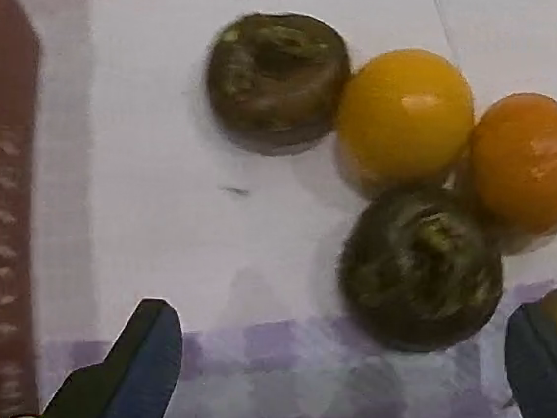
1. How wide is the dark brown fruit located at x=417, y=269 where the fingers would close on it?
The estimated width of the dark brown fruit located at x=417, y=269 is 3.8cm.
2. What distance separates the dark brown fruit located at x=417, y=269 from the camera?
The z-distance from the camera to the dark brown fruit located at x=417, y=269 is 14.1cm.
